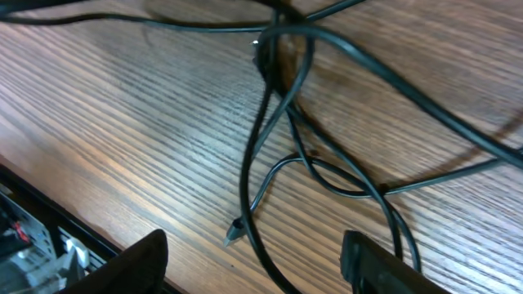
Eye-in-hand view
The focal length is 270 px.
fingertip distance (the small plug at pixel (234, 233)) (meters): 0.099
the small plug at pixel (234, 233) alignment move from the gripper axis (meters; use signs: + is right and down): (-0.017, 0.064)
